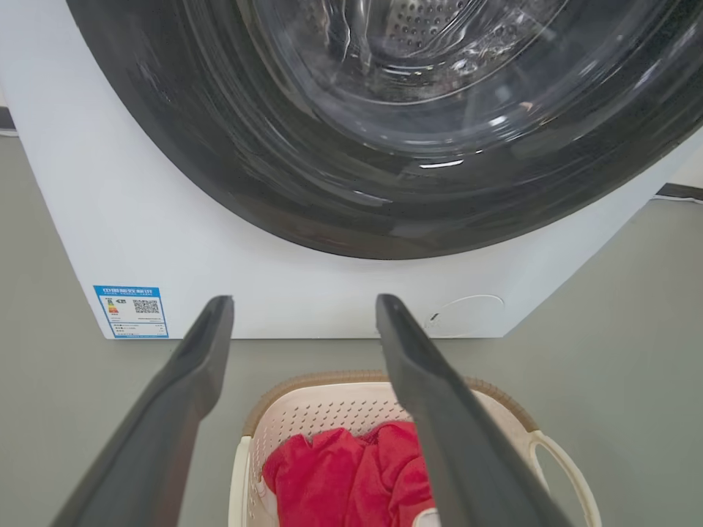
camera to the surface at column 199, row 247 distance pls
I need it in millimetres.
About 322 millimetres

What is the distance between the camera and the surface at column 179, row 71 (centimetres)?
About 19.3 centimetres

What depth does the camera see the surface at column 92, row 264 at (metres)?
About 0.311 metres

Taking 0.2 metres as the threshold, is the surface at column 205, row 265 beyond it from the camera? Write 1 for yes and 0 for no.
1

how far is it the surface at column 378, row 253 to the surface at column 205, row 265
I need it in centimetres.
About 17.1 centimetres

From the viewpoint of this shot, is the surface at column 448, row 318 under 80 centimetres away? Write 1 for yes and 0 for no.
1

